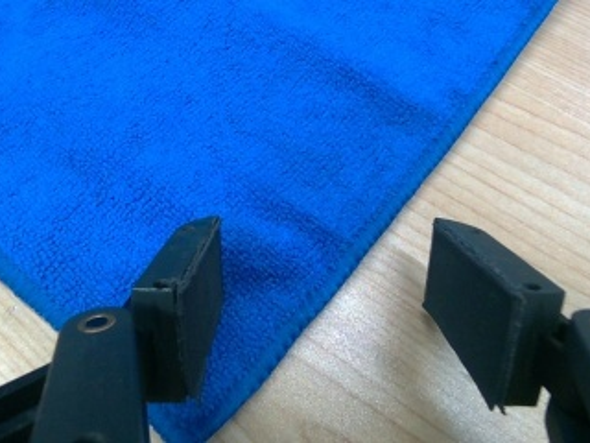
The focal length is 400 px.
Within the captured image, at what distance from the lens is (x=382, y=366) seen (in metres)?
0.106

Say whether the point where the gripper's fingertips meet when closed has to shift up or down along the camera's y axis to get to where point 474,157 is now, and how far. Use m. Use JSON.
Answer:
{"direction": "up", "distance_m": 0.027}

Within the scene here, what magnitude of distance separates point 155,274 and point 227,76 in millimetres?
93

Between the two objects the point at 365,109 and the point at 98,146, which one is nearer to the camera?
the point at 98,146

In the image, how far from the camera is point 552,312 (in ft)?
0.214

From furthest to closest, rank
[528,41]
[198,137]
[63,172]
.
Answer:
1. [528,41]
2. [198,137]
3. [63,172]

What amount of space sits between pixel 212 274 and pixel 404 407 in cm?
6.0

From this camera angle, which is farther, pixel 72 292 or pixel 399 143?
pixel 399 143

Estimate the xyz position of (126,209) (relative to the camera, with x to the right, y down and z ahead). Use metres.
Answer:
(-0.049, -0.003, 0.116)

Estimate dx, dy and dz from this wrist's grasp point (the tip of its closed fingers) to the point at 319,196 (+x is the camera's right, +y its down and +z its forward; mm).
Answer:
(0, -14, 12)

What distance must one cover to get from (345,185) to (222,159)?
40 millimetres

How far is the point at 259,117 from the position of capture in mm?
135

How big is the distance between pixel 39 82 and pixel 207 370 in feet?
0.380

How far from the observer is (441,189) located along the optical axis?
12.7 centimetres

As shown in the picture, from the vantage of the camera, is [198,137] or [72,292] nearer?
[72,292]

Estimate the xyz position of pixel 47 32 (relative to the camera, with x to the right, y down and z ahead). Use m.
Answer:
(-0.092, -0.070, 0.147)

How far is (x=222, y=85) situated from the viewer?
13.9 cm

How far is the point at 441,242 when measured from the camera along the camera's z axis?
3.47 inches

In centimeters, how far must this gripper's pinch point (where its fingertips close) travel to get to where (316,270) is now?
0.8

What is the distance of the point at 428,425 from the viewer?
100 millimetres

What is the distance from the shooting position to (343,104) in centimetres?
13.8

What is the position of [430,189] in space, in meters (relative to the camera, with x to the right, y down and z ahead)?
(0.043, -0.010, 0.127)

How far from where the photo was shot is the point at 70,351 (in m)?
0.057

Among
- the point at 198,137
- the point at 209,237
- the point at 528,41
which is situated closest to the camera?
the point at 209,237

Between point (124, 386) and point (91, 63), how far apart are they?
130mm

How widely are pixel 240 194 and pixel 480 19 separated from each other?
0.388 ft

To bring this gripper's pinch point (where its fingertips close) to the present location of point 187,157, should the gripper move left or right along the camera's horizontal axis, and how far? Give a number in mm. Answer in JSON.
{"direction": "left", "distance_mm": 42}
